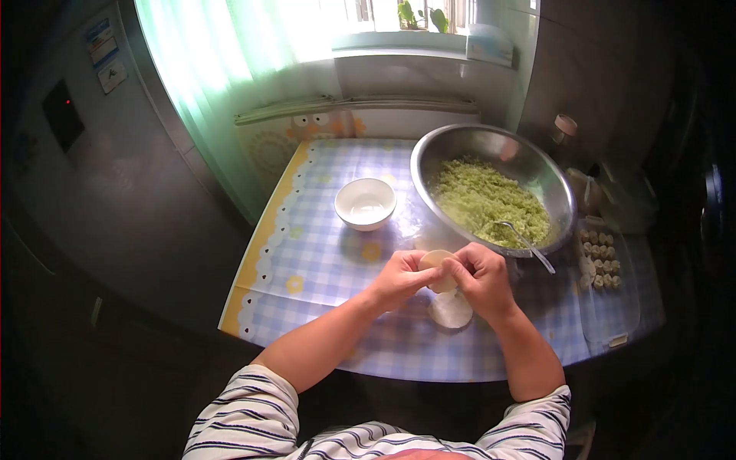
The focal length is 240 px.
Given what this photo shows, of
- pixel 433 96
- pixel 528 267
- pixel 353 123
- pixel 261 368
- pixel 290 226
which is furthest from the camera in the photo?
pixel 353 123

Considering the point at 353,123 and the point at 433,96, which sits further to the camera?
the point at 353,123

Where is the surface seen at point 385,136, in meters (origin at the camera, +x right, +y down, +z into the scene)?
(0.064, -0.241, 0.627)

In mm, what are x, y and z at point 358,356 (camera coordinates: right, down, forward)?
(-7, 206, 321)

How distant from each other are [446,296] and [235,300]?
15.21 inches

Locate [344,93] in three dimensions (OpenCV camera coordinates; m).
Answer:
(-0.052, -0.373, 0.606)

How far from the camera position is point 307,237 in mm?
462

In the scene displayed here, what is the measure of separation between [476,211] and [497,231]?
0.201ft

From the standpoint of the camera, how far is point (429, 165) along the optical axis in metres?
0.47

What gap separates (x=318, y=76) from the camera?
0.57 meters

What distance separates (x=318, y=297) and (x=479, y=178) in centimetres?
42.1

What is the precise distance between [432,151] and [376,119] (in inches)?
8.44

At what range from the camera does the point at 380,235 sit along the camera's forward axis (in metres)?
0.45

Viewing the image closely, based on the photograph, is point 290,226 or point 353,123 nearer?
point 290,226

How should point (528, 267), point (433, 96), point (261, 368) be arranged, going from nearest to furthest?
point (261, 368), point (528, 267), point (433, 96)

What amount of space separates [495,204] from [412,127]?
1.013ft

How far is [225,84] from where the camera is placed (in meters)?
0.60

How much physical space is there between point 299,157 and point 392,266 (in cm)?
44.6

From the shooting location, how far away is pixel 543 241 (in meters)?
0.36

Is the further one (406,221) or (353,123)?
(353,123)

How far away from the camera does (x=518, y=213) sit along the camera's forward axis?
41.4 centimetres

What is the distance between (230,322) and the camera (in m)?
0.36

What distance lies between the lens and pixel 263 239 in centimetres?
46.9
